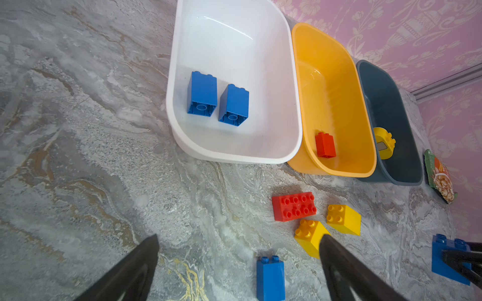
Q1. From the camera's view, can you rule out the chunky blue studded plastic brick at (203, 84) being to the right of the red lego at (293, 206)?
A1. yes

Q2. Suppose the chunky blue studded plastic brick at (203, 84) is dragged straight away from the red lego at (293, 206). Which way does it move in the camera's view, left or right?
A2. left

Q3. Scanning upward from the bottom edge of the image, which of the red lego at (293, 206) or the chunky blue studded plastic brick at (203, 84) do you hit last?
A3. the chunky blue studded plastic brick

